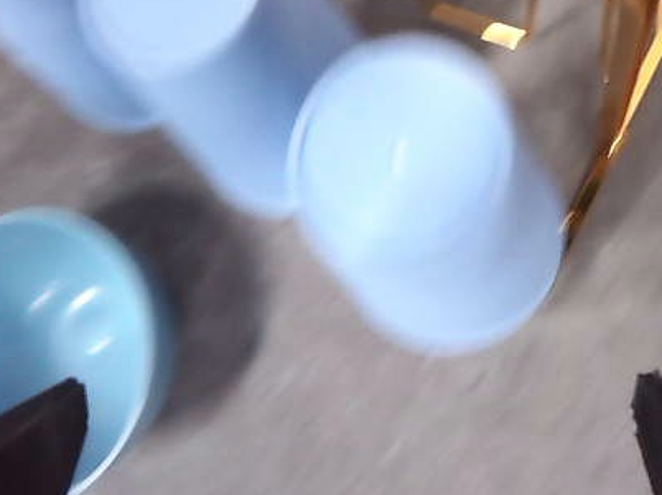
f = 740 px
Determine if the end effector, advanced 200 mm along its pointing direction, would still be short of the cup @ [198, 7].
No

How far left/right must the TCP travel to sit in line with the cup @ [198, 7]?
4.5 cm to the left

